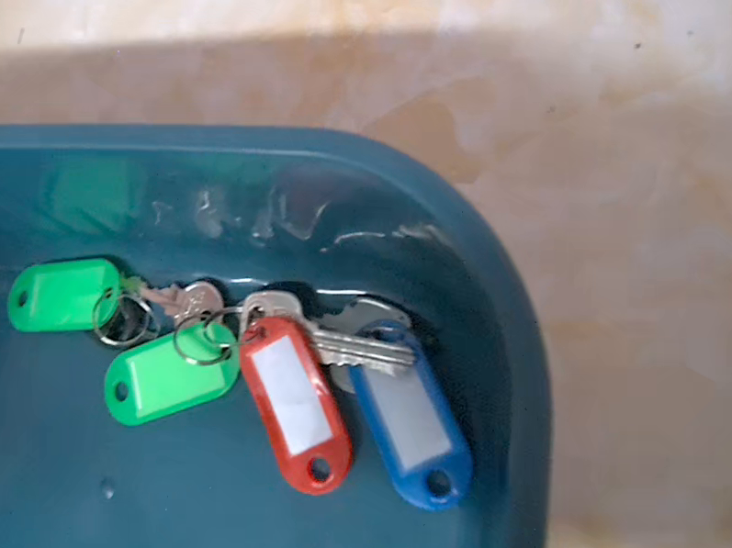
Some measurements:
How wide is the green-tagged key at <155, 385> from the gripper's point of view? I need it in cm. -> 2.1 centimetres.
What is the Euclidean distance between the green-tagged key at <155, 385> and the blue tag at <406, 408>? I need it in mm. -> 74 millimetres.
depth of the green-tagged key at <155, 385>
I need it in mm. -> 184 millimetres.
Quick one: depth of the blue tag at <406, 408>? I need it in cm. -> 15.8 centimetres.
